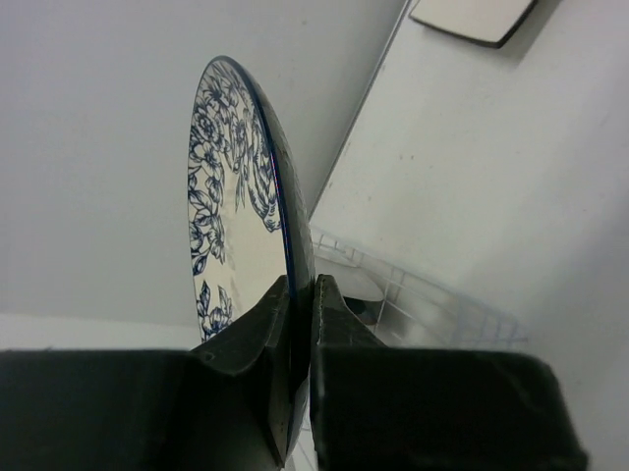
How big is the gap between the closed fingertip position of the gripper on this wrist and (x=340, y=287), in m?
0.276

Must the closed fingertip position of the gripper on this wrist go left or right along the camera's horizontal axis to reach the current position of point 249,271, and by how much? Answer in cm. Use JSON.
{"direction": "left", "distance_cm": 3.1}

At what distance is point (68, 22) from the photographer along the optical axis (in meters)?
0.567

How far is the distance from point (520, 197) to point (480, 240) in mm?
61

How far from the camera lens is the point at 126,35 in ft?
1.959

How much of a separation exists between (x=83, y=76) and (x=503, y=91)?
62.1 cm

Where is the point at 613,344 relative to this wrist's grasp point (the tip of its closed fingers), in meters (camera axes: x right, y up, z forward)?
(0.233, -0.063, 0.141)

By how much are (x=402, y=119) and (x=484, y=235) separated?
0.254m

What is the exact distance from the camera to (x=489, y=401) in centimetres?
3.1

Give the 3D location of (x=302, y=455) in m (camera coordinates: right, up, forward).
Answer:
(-0.026, -0.377, 0.667)

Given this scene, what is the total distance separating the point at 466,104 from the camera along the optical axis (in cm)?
47.2

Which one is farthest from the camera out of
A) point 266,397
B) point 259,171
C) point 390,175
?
point 390,175

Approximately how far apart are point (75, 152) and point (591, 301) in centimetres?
77.1

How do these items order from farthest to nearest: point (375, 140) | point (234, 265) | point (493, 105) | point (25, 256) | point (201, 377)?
point (25, 256) → point (375, 140) → point (493, 105) → point (234, 265) → point (201, 377)

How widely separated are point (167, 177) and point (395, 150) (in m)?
0.440

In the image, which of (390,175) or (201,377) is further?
(390,175)

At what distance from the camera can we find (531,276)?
359 mm

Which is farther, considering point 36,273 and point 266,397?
point 36,273

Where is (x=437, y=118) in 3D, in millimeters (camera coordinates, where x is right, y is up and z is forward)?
(163, 165, 516)

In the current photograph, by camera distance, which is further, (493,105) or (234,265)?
(493,105)

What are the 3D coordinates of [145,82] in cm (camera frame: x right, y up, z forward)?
(-28.9, 26.6, 64.2)

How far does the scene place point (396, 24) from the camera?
25.94 inches

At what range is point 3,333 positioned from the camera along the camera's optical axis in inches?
29.80

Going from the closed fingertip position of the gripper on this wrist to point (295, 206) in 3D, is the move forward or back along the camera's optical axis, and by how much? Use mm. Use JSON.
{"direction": "back", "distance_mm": 21}

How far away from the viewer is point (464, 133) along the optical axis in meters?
0.466

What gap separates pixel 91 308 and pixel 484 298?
82.9 centimetres

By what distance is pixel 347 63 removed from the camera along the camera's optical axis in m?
0.721
